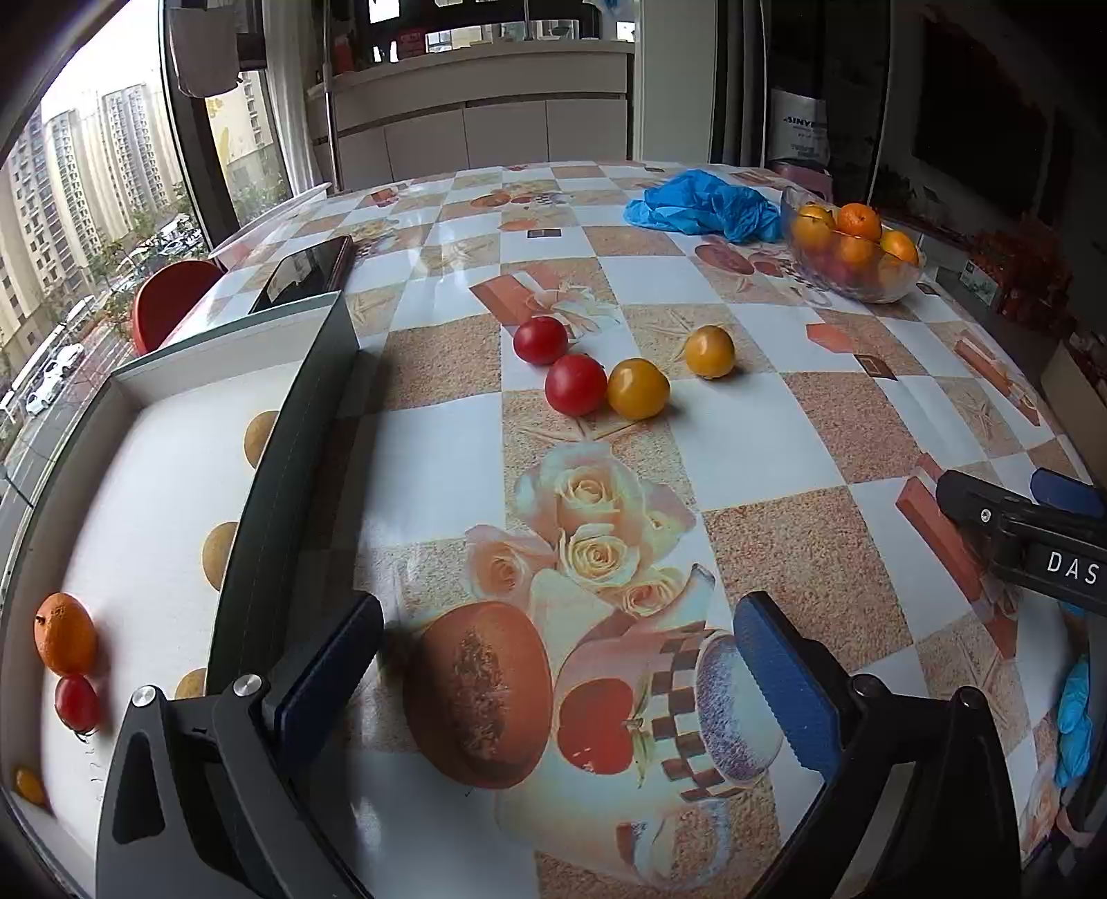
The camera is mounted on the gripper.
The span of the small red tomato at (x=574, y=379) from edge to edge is 2.3cm.
